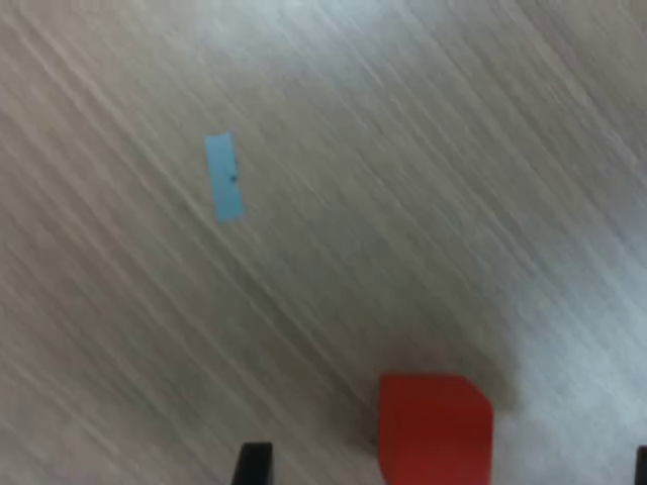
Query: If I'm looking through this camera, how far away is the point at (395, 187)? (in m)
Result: 0.174 m, roughly.
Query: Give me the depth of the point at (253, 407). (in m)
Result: Approximately 0.177 m.
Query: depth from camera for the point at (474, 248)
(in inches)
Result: Maybe 7.0 in.
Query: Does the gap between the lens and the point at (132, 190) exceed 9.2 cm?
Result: Yes.
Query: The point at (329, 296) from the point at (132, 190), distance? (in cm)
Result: Roughly 6.2 cm.
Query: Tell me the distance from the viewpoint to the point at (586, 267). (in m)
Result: Roughly 0.180 m from the viewpoint.
